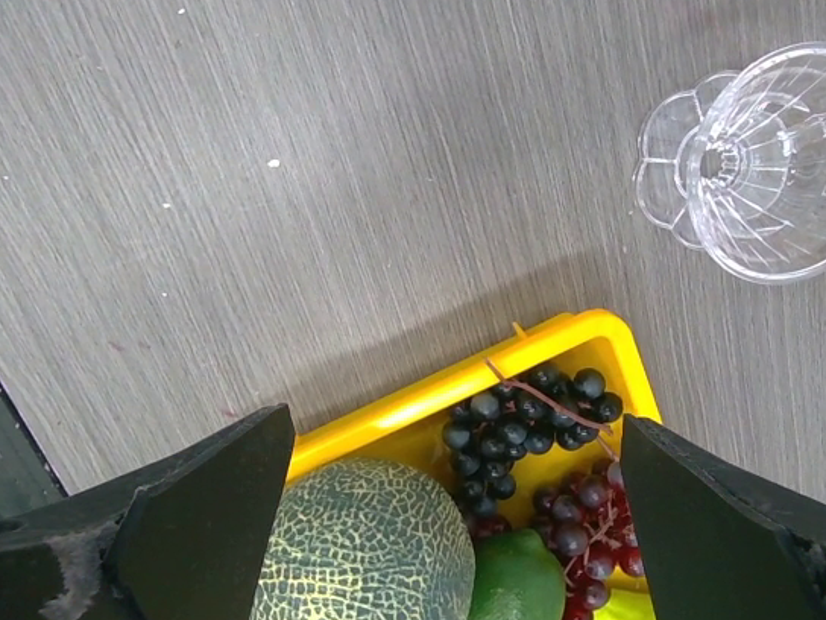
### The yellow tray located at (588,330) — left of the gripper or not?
No

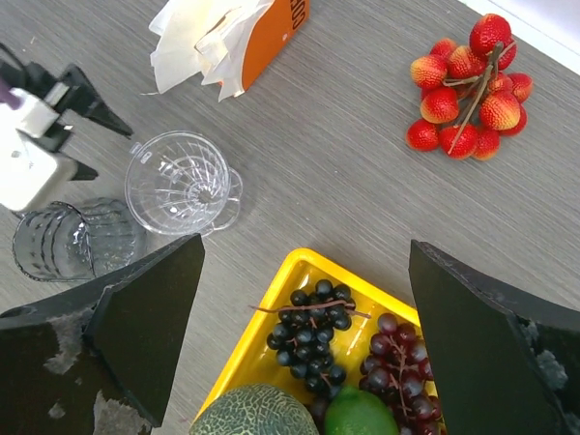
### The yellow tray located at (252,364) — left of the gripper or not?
Yes

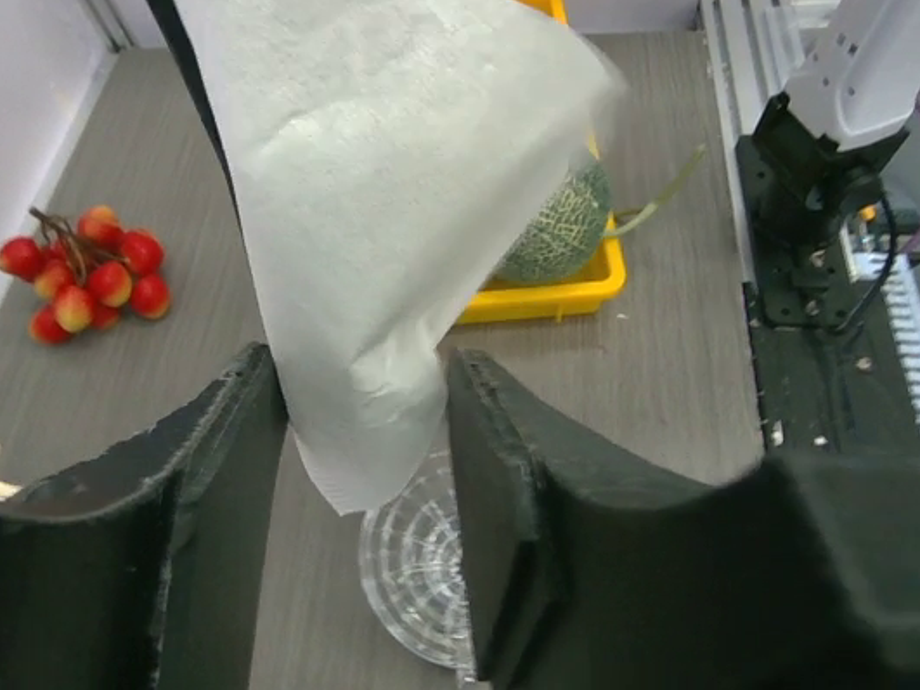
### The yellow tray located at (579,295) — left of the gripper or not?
No

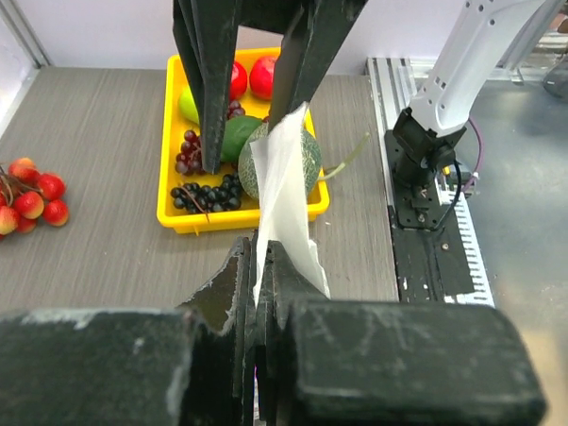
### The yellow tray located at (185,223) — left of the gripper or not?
Yes

